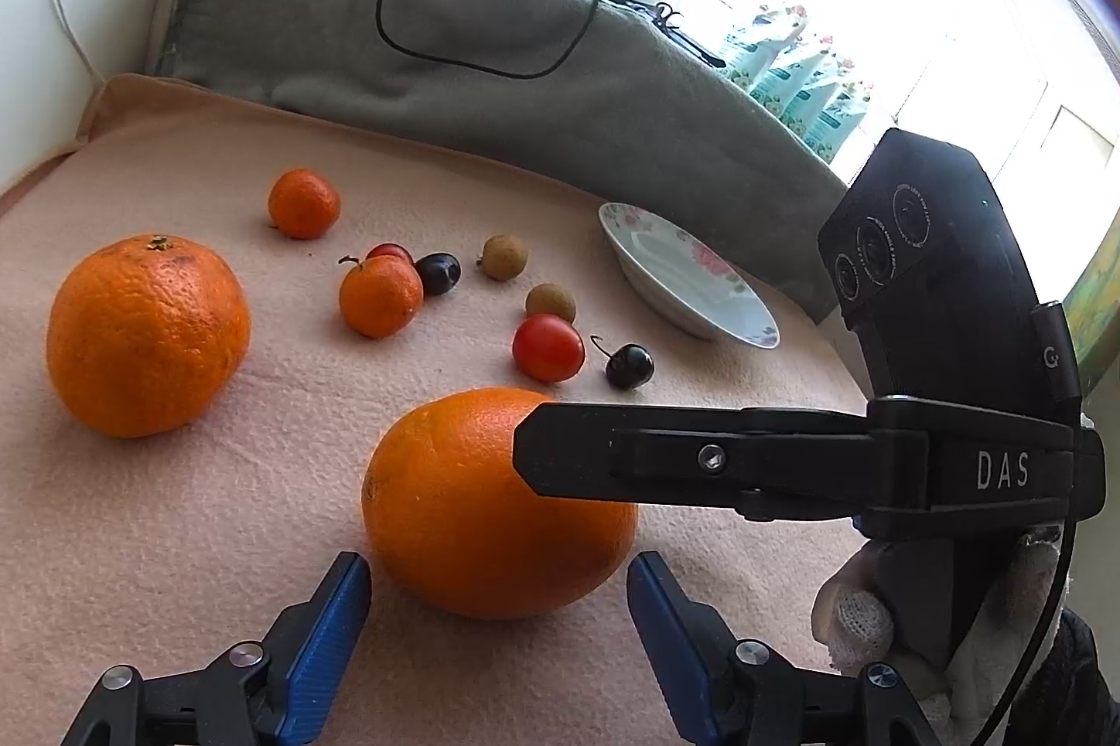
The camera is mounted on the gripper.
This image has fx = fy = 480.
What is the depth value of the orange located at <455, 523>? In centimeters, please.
That's 10.3cm.
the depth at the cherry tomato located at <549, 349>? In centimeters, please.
Somewhere near 20.7cm.
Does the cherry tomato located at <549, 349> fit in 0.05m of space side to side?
Yes.
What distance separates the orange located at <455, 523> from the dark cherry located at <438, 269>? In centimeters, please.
About 16.1cm, straight-line.
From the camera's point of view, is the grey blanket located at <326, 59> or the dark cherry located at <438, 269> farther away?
The farther one is the grey blanket.
